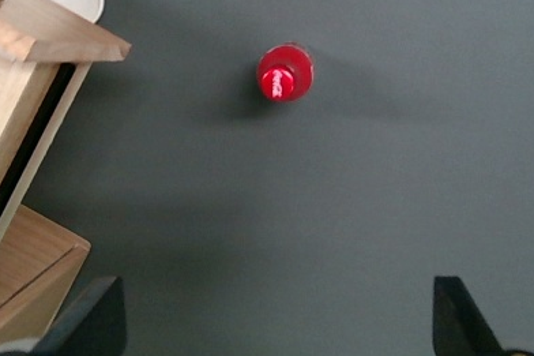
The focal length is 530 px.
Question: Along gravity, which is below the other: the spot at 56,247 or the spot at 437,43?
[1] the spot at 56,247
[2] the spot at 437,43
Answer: 2

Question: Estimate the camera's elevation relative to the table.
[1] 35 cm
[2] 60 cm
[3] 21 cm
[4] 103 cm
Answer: 2

